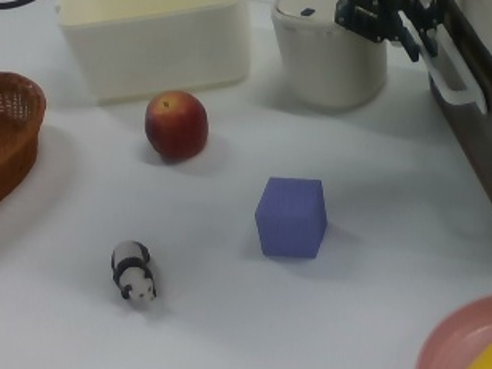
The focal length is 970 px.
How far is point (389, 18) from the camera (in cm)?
99.7
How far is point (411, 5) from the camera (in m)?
0.983
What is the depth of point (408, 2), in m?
0.980
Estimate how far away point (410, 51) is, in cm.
103.8
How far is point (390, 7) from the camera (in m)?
0.994
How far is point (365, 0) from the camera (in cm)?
99.0
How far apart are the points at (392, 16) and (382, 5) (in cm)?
2.8
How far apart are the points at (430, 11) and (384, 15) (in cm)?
5.2
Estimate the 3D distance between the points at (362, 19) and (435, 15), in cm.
7.9
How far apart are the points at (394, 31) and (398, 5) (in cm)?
4.1
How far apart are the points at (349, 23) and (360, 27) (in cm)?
1.3
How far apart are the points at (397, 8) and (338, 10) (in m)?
0.063
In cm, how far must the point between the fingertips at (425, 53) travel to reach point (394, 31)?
5.7
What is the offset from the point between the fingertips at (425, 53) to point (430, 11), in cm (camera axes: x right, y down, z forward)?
0.2, -4.2, -4.3
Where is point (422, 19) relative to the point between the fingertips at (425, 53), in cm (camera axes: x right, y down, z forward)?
-0.7, -3.4, -5.1
